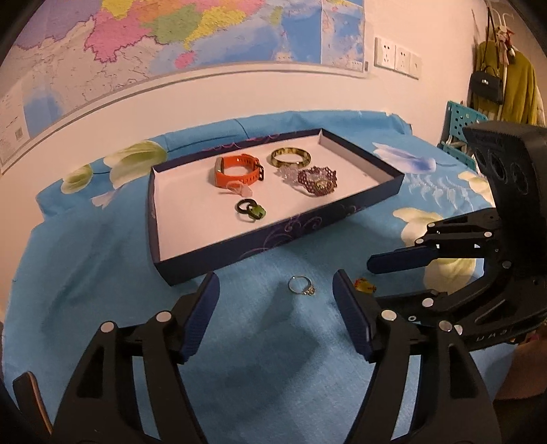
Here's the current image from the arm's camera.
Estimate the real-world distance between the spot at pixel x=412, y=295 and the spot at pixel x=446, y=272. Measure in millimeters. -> Close to 107 mm.
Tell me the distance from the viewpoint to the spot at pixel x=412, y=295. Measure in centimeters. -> Its depth is about 10.1 cm.
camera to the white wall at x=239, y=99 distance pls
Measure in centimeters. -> 34.7 cm from the camera.
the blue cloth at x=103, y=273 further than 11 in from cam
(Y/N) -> N
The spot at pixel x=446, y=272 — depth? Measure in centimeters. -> 15.7 cm, roughly.
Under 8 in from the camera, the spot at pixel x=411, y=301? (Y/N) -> Y
